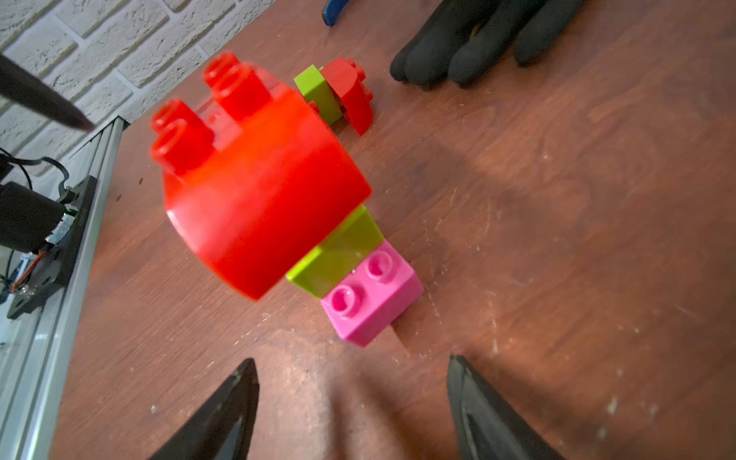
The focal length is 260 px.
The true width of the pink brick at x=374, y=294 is 0.03 m.
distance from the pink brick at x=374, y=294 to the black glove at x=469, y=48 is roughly 0.15 m
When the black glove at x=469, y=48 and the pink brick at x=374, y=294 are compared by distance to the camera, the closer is the pink brick.
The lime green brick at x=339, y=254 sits 0.08 m from the camera.
